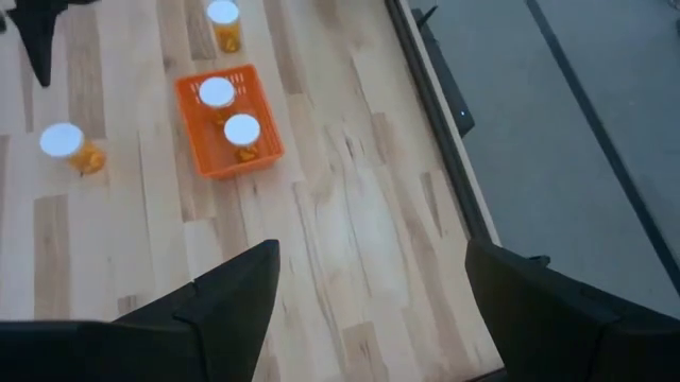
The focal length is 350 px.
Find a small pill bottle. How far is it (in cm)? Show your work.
Pixel: (67, 146)
Edges: (66, 160), (82, 133)
Size in the image = √((82 − 66)² + (160 − 133)²) = 31 px
Actual size ≈ 3.8 cm
Distance = focal length × actual size / size in the image = 350 × 3.8 / 31 = 42.9 cm
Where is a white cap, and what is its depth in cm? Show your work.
Pixel: (241, 126)
Edges: (224, 129), (259, 129)
Size in the image = 259 − 224 = 35 px
Actual size ≈ 4.5 cm
Distance = focal length × actual size / size in the image = 350 × 4.5 / 35 = 45.0 cm
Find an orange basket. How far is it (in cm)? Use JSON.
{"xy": [216, 153], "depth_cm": 50.2}
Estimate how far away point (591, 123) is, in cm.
170.9
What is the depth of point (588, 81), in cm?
179.7
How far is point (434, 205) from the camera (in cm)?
53.2
